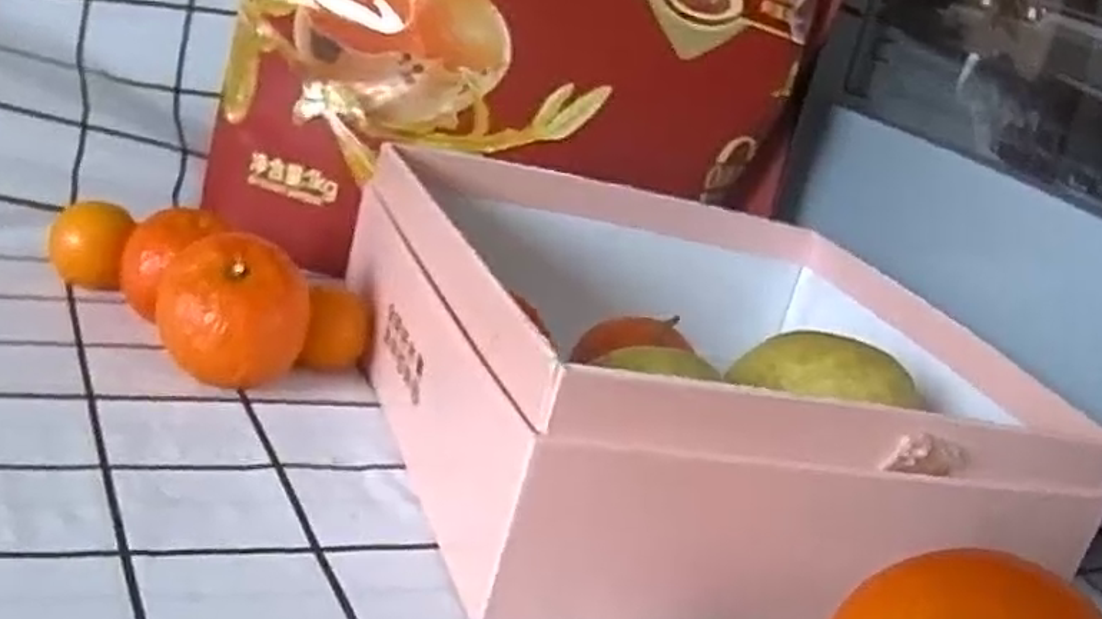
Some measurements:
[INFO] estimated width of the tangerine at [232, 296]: 4.7 centimetres
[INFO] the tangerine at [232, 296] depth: 30.2 centimetres
